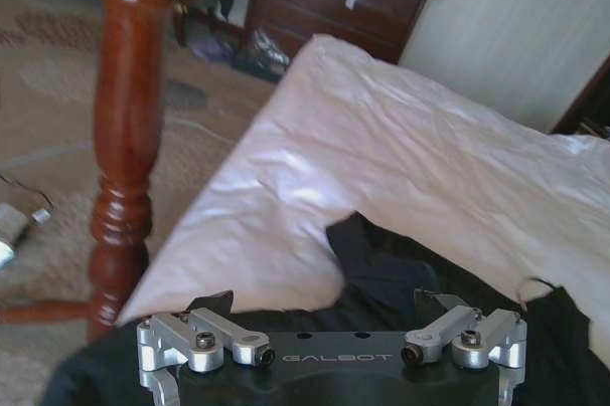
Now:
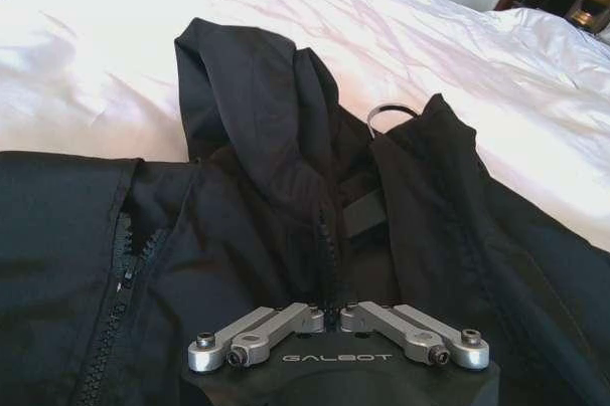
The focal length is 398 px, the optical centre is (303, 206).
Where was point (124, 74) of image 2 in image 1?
[313, 233]
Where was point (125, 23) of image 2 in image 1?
[305, 189]
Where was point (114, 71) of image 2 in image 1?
[307, 231]
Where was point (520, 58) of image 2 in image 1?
[587, 194]
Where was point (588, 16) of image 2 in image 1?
out of view
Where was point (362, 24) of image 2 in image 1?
[454, 173]
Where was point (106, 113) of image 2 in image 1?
[312, 266]
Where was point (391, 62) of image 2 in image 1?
[479, 213]
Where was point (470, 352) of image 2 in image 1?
on the gripper
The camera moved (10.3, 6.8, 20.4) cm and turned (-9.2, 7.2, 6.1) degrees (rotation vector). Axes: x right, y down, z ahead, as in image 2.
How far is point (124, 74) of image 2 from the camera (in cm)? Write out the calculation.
Same point in image 1: (313, 233)
Lens distortion: small
Without the rotation = (313, 233) rotated by (9.2, -7.2, -6.1) degrees = (262, 170)
Parallax in x = 262 - 124 = 138 px
Pixels from centre = 262 - 303 = -41 px
Depth = (focal length × move right - pixels from centre × move ahead) / parallax = (398 × 10.3 - (-41) × 20.4) / 138 = (4099.4 - (-836.4)) / 138 = 4935.8 / 138 = 35.8 cm
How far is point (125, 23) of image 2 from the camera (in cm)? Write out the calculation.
Same point in image 1: (305, 189)
Lens distortion: small
Without the rotation = (305, 189) rotated by (9.2, -7.2, -6.1) degrees = (249, 126)
Parallax in x = 249 - 125 = 124 px
Pixels from centre = 249 - 303 = -54 px
Depth = (focal length × move right - pixels from centre × move ahead) / parallax = (398 × 10.3 - (-54) × 20.4) / 124 = (4099.4 - (-1101.6)) / 124 = 5201 / 124 = 41.9 cm
